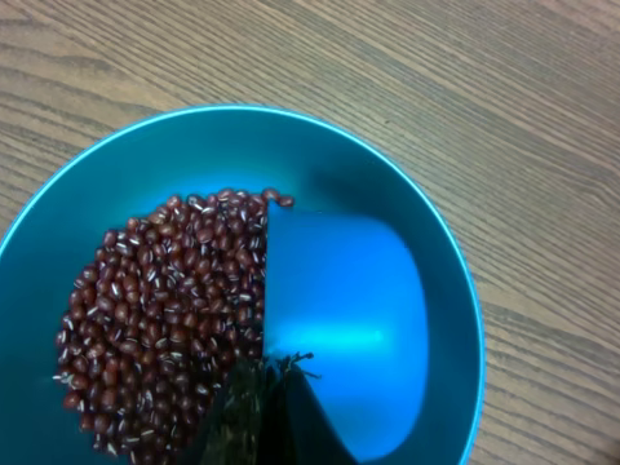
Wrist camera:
[request] From where this photo was taken, how far away is the small dark red-brown beans at pixel (163, 310) (mm)? Use a full sentence. Write "null" for anything that's not in the picture.
[reply] From where the picture was taken, the small dark red-brown beans at pixel (163, 310) are about 174 mm away.
[request] Is pixel (187, 208) out past 100 mm from the camera? (yes/no)
[reply] yes
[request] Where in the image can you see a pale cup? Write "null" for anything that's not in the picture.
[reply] null
